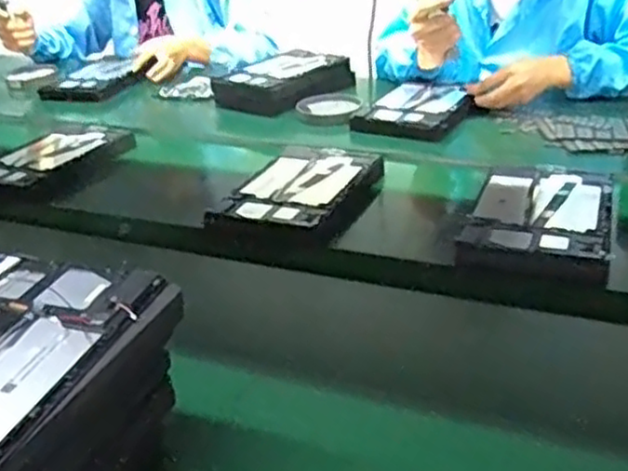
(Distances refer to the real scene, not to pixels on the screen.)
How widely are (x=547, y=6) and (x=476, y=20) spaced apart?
5.52 inches

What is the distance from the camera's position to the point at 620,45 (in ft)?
4.285

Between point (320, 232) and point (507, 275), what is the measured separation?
8.41 inches

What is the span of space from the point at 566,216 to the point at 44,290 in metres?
0.591

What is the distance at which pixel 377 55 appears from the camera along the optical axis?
151.2 centimetres

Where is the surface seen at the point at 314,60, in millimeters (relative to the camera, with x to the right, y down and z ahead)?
(2, -366, 1462)

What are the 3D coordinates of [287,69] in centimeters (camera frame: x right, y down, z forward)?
(-5.6, -34.4, 144.5)

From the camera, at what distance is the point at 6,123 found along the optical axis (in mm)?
1556

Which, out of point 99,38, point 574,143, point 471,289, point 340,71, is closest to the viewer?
point 471,289

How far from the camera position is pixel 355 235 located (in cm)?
130.8

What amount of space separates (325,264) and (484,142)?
1.652 ft

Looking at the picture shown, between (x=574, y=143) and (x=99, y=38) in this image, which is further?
(x=99, y=38)

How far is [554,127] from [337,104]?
1.238 feet

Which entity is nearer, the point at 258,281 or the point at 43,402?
the point at 43,402

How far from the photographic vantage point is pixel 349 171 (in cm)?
98.3

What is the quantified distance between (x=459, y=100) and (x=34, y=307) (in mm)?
980

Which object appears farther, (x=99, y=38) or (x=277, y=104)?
(x=99, y=38)

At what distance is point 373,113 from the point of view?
4.035 ft

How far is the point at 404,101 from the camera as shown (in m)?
1.292

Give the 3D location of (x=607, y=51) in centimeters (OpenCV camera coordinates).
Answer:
(53.8, -33.7, 128.0)

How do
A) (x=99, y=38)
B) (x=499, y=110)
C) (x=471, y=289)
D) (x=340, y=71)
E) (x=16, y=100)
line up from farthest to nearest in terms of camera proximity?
(x=99, y=38), (x=16, y=100), (x=340, y=71), (x=499, y=110), (x=471, y=289)

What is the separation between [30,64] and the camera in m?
1.813

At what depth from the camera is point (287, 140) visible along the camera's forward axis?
1.307 metres
